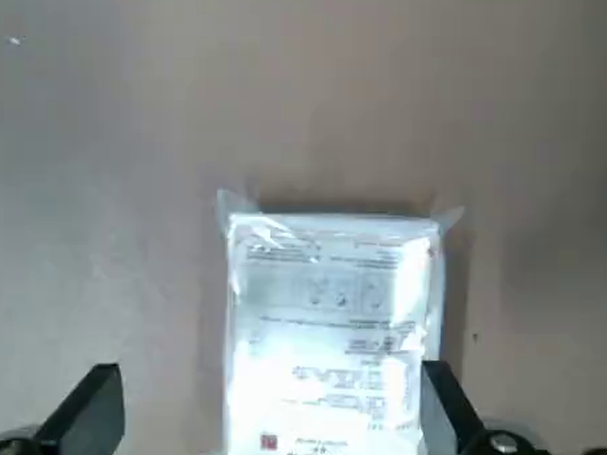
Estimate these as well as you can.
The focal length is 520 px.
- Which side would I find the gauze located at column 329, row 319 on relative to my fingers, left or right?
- right
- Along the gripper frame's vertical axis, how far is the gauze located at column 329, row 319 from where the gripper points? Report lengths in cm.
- up by 0.6 centimetres
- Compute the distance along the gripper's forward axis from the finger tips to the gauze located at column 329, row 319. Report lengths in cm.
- 2.3 centimetres
